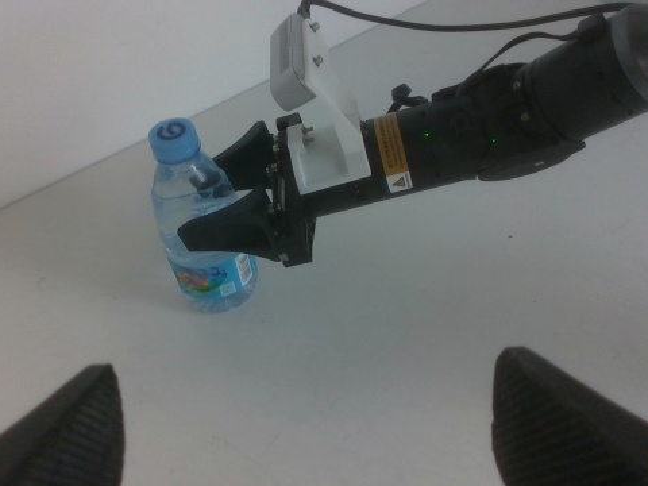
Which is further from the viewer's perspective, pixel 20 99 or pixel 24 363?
pixel 20 99

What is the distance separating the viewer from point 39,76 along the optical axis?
1.762 feet

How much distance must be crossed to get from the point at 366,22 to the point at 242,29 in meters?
0.180

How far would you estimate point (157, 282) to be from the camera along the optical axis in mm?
518

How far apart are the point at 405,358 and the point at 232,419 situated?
0.133 m

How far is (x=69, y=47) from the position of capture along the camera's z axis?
538 mm

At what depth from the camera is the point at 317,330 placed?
0.476 metres

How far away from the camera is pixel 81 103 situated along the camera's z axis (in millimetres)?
580

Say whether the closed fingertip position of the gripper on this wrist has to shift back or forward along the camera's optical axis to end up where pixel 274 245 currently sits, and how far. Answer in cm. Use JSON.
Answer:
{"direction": "forward", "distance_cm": 26.9}

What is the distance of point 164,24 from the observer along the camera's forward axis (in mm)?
581

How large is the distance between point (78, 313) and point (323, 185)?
0.253m

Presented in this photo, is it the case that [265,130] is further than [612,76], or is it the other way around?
[265,130]

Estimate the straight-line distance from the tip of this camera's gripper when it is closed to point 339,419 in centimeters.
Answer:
32.2

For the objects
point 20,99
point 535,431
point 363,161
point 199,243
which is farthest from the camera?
point 20,99

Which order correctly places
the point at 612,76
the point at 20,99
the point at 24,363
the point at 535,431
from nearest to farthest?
the point at 535,431
the point at 612,76
the point at 24,363
the point at 20,99

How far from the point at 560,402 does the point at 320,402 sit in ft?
1.166

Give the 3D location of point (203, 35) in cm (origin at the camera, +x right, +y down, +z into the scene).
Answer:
(-12.2, -20.9, 61.4)

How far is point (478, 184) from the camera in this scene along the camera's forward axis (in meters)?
0.571

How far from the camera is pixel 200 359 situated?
465 millimetres

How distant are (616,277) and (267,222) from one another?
28.8 centimetres

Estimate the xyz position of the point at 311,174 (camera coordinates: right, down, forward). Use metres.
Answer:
(-0.008, -0.043, 0.382)

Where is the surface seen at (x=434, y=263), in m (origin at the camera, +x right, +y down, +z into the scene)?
(0.091, 0.017, 0.512)

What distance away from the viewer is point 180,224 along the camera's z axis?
415 mm

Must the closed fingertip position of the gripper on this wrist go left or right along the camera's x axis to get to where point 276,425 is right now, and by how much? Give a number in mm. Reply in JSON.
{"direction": "left", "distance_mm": 33}

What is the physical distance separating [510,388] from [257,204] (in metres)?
0.293

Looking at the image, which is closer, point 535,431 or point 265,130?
point 535,431

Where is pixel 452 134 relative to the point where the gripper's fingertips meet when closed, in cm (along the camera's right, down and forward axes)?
(7.8, -9.5, 25.3)
